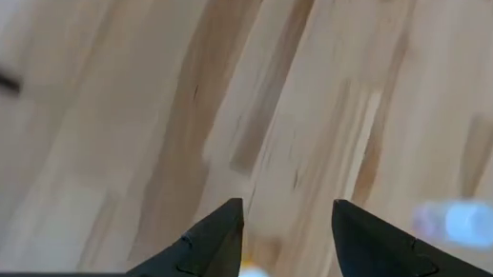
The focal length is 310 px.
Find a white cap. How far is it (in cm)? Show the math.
Position in the image: (474, 220)
Edge pixels: (473, 201), (473, 247)
Span in the image = 247 - 201 = 46 px
Physical span ≈ 3.5 cm
Distance from the camera = focal length * physical span / span in the image = 310 * 3.5 / 46 = 23.6 cm
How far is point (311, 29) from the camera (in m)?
0.284
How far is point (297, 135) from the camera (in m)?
0.270
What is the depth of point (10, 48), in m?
0.240
